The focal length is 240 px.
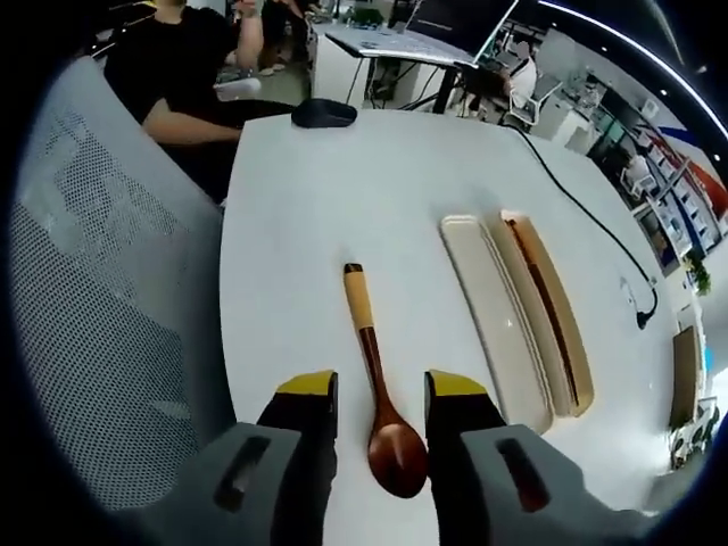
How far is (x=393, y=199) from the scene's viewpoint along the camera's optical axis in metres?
0.254

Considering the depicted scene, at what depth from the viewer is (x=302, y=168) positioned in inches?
10.23

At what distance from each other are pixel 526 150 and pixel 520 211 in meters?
0.265

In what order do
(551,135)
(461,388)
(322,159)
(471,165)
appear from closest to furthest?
(461,388) < (322,159) < (471,165) < (551,135)

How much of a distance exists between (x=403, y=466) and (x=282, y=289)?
162 mm

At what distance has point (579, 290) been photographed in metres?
0.237

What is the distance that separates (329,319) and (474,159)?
32.8cm

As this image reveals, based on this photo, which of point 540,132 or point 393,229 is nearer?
point 393,229

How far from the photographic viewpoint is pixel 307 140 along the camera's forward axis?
292 mm

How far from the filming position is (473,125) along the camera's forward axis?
1.361 ft

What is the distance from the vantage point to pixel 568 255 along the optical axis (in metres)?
0.266

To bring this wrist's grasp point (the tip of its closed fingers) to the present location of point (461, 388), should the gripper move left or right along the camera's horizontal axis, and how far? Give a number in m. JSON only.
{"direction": "right", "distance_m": 0.024}

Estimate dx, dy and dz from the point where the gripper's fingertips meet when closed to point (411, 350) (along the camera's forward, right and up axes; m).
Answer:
(0.049, 0.018, -0.008)

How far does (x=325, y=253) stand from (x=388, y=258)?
0.056 metres

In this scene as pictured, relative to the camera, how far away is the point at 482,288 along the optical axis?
0.697 ft

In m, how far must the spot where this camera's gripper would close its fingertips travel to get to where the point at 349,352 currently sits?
0.051

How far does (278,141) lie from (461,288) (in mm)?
300

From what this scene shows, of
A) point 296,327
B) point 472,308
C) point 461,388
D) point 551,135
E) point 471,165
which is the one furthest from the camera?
point 551,135

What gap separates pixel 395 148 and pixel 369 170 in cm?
7.1

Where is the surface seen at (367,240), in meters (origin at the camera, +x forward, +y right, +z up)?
(0.221, -0.005, 0.026)

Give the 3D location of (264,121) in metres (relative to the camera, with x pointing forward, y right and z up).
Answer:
(0.315, -0.180, 0.244)

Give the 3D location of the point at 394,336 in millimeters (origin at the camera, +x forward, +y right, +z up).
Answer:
(180, 16, -52)

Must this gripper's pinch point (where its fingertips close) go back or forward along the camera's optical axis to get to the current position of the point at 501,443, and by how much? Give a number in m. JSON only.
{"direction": "back", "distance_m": 0.080}

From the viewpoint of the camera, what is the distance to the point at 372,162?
28.4cm

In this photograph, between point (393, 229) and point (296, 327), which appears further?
point (393, 229)

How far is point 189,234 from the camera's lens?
0.756 feet
